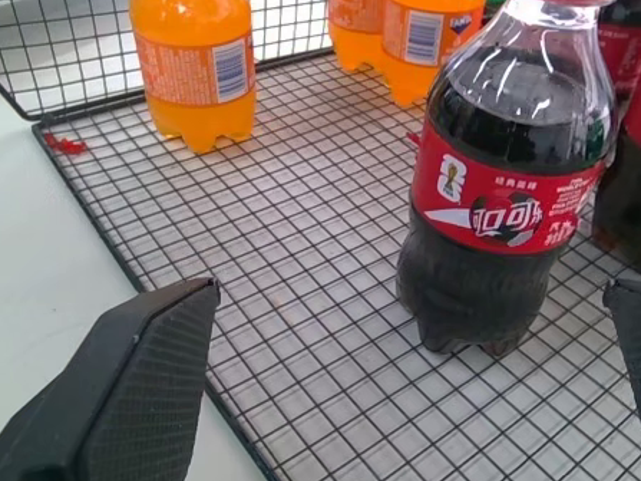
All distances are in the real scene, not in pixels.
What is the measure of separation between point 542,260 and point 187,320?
0.148 metres

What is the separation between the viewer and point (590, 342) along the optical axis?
242mm

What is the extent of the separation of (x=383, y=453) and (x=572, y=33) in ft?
0.496

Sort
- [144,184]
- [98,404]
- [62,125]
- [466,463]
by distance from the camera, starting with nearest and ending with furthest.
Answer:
[98,404] < [466,463] < [144,184] < [62,125]

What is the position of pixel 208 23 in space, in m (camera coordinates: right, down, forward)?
(-0.055, -0.107, 0.288)

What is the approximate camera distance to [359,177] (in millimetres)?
328

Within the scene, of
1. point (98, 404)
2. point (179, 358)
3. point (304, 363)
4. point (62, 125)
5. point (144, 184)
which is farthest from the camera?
point (62, 125)

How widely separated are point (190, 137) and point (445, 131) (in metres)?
0.189

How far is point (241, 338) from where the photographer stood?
0.240m

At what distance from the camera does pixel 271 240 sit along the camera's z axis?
0.286 m

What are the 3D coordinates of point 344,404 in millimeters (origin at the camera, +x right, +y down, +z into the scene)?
(10, 63, 217)

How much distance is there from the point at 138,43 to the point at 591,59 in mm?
228

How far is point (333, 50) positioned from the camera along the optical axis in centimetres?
44.9

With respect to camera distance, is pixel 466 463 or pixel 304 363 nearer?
pixel 466 463

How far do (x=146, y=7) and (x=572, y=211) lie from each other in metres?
0.223

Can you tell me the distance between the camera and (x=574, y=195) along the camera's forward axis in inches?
6.98

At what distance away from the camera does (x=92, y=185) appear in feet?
1.019

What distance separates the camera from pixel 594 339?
0.800ft

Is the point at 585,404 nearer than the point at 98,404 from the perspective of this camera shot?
No

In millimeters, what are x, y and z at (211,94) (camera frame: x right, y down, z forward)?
(-58, -78, 311)

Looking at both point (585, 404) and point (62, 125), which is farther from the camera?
point (62, 125)

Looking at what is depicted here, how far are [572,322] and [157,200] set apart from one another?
0.216 m

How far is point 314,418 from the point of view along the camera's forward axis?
0.212 metres
